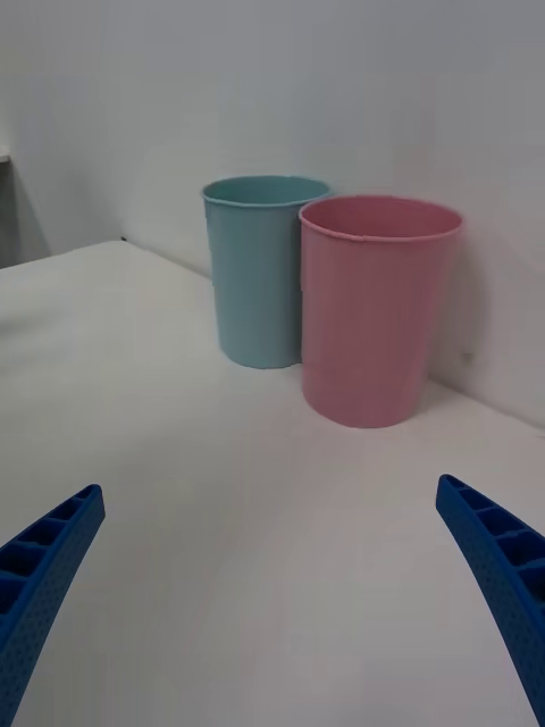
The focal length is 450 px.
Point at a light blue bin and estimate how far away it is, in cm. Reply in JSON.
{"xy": [254, 239], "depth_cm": 50.6}
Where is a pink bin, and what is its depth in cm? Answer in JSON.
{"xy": [374, 289], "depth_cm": 41.5}
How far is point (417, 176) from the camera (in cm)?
49.8
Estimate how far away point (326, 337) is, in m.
0.475
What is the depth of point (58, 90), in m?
1.041
